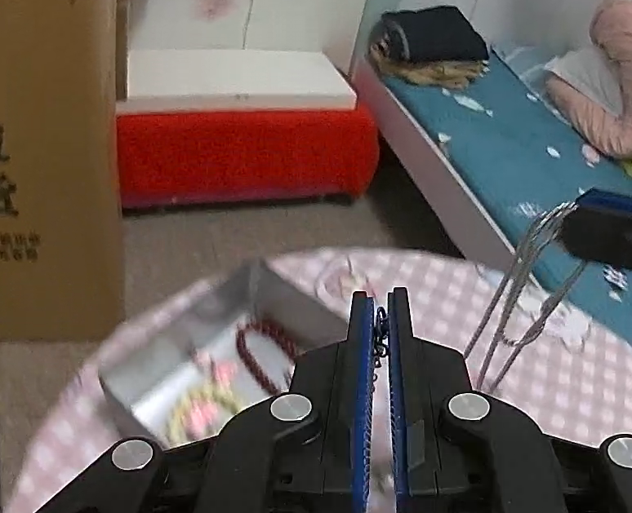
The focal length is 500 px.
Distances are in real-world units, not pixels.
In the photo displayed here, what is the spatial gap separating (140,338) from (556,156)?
4.152 ft

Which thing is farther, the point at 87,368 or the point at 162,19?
the point at 162,19

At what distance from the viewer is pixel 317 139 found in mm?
1386

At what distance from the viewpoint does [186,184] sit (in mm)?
1368

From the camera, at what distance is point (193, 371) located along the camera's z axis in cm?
35.5

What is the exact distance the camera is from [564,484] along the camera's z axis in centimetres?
6.5

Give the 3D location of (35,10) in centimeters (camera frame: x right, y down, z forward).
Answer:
(-41.9, -33.3, 58.3)

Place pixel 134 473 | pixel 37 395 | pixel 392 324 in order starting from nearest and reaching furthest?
pixel 134 473 → pixel 392 324 → pixel 37 395

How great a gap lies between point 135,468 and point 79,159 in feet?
2.802

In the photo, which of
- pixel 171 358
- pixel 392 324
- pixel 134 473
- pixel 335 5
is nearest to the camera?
pixel 134 473

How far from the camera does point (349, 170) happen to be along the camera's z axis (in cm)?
151.1

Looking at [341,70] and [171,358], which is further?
[341,70]

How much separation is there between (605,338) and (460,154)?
0.835 m

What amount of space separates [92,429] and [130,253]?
110.1 centimetres

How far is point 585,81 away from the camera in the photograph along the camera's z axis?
1.398 m

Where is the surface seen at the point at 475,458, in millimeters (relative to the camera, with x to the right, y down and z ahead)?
(24, 32, 72)

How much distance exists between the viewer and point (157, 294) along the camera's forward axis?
126.9 centimetres

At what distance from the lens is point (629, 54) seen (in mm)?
1249

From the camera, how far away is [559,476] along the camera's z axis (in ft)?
0.202

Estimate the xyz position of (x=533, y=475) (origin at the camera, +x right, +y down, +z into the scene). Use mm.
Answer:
(30, 32, 62)

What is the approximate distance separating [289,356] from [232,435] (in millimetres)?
305

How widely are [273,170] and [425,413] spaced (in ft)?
4.521

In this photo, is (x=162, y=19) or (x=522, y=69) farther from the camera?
(x=522, y=69)
